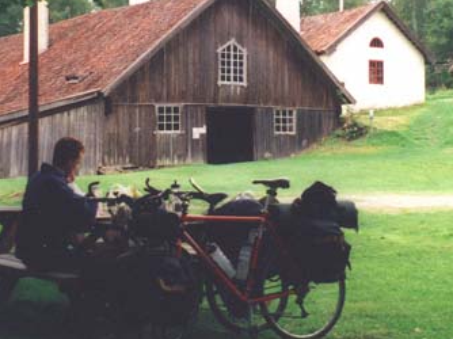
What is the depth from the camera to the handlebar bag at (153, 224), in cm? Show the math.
Opposite edges: (132, 226), (180, 226)
True size parallel to the image plane ≈ 37.4 cm
Apparent size = 180 − 132 = 48 px
Focal length ≈ 810 px
Distance from the camera = focal length × true size ÷ apparent size = 810 × 37.4 ÷ 48 = 631.1 cm
